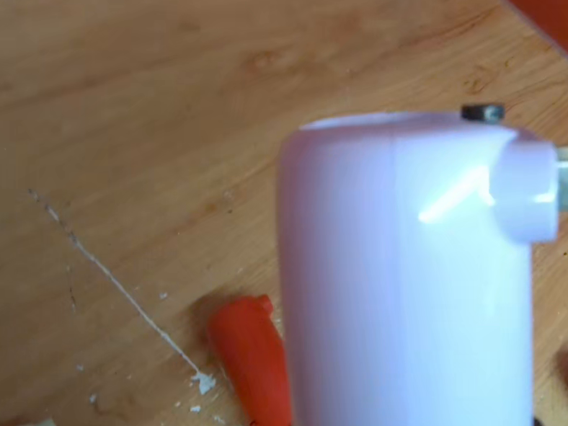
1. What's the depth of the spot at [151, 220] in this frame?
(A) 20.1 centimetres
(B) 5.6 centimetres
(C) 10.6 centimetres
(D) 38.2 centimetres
(D) 38.2 centimetres
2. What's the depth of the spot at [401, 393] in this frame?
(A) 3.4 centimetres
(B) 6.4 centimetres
(B) 6.4 centimetres
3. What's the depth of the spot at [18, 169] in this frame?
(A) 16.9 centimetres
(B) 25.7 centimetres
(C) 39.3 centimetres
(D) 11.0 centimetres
(C) 39.3 centimetres
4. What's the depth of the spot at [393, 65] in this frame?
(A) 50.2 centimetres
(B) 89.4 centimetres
(A) 50.2 centimetres
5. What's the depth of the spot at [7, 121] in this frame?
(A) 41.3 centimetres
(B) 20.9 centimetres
(A) 41.3 centimetres
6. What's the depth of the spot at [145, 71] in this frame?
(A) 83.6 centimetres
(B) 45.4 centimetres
(B) 45.4 centimetres
